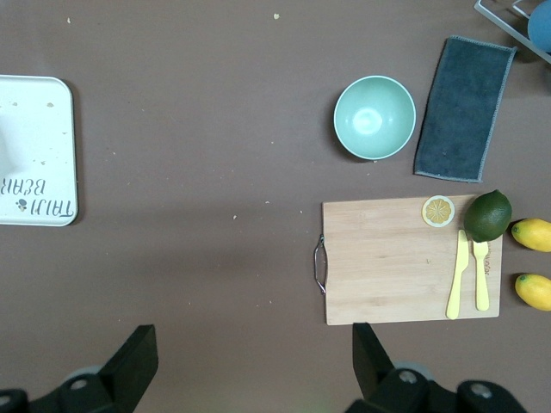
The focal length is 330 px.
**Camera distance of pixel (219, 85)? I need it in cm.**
About 58.3 cm

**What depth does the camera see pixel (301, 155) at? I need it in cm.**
About 60.0 cm

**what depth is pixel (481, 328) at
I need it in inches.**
About 25.2 in

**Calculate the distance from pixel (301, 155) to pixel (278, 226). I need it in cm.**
About 13.7 cm

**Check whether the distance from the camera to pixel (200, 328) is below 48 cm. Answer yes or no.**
No

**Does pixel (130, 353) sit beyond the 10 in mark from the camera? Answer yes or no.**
No

